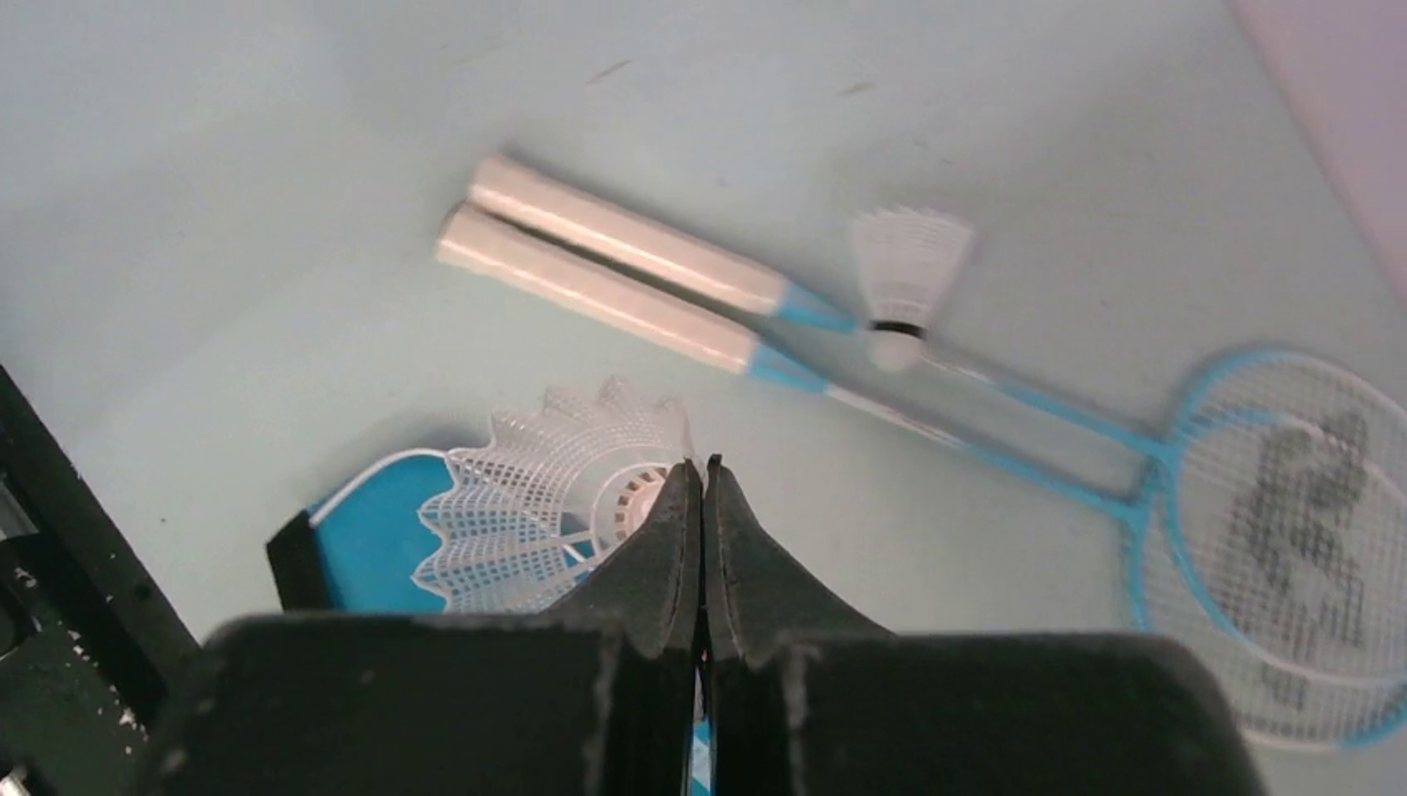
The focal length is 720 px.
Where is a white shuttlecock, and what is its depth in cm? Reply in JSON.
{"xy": [911, 244], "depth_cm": 35.3}
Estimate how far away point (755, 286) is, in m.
0.36
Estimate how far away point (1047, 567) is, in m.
0.41
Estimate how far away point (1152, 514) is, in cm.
42.2
